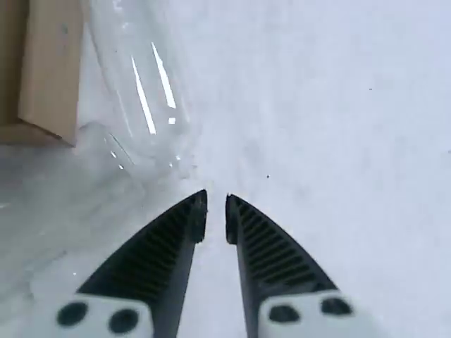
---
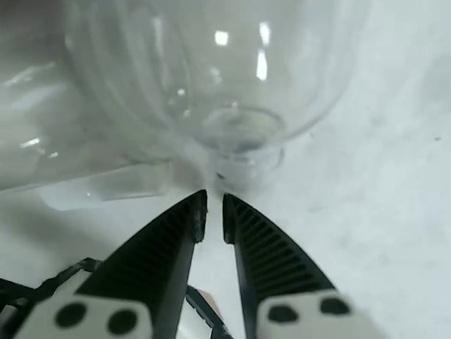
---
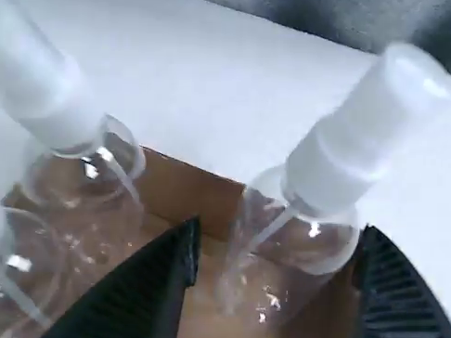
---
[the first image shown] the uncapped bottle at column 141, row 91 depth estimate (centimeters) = 19.6
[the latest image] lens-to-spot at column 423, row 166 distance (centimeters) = 28.0
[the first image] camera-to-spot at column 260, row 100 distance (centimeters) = 20.7
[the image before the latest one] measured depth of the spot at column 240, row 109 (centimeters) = 9.6
